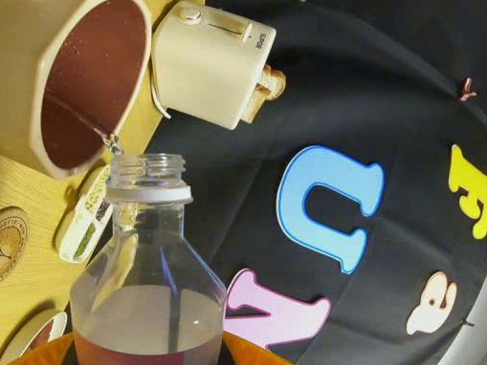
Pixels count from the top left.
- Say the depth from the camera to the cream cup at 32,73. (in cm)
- 6 cm
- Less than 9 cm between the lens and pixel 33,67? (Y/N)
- Y
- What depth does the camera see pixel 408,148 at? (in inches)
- 37 in
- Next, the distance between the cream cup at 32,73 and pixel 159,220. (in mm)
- 66 mm
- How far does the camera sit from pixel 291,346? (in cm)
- 70 cm
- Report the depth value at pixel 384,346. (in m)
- 0.77 m
